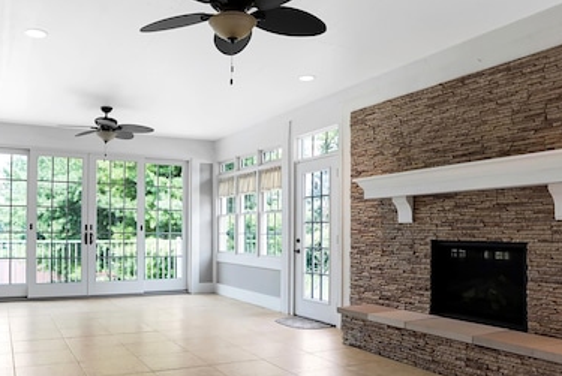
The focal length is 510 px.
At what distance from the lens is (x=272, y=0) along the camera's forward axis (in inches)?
121

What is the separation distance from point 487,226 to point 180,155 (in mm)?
6079

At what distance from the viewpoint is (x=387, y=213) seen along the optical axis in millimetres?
5463

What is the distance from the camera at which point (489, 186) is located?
13.9ft

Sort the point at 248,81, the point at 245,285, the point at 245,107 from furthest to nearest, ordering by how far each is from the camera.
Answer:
the point at 245,285 > the point at 245,107 > the point at 248,81

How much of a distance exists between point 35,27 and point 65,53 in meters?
0.61

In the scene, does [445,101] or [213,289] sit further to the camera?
[213,289]

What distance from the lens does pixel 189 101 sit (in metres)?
6.71

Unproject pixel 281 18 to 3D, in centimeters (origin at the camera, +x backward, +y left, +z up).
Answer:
(-332, 1, 105)

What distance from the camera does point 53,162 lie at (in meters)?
8.28

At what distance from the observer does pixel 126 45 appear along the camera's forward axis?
467 cm

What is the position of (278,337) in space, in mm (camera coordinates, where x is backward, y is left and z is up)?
(-5508, 38, -1646)

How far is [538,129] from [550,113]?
143 mm

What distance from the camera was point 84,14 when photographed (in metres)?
3.99

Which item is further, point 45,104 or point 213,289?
point 213,289

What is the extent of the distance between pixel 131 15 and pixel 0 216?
528 centimetres

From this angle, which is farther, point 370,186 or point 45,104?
point 45,104

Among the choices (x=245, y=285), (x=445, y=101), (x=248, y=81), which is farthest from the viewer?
(x=245, y=285)

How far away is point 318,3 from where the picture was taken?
3935 millimetres

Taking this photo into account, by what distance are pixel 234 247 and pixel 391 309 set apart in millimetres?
4133

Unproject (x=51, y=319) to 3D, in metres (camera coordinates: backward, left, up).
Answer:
(-6.24, 2.94, -1.68)

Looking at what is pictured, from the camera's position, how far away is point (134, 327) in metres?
5.90

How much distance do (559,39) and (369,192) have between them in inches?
80.6
